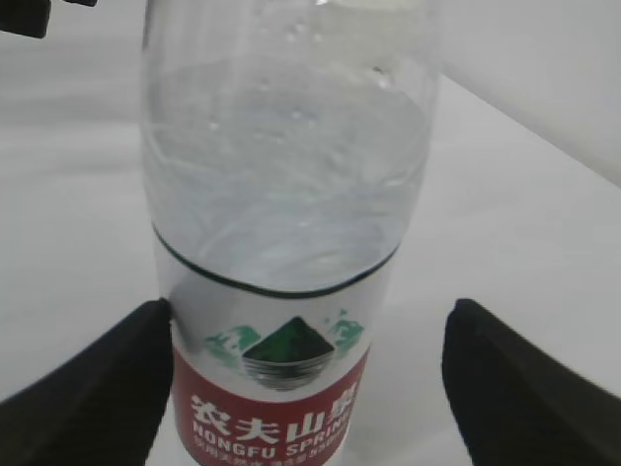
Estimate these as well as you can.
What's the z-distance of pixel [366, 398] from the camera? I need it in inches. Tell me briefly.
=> From the viewpoint of this photo, pixel [366, 398] is 8.8 in away.
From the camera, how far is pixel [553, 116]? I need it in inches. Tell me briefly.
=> The distance from the camera to pixel [553, 116] is 17.5 in.
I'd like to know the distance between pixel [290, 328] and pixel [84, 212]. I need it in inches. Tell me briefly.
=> Between pixel [290, 328] and pixel [84, 212], the distance is 9.7 in.
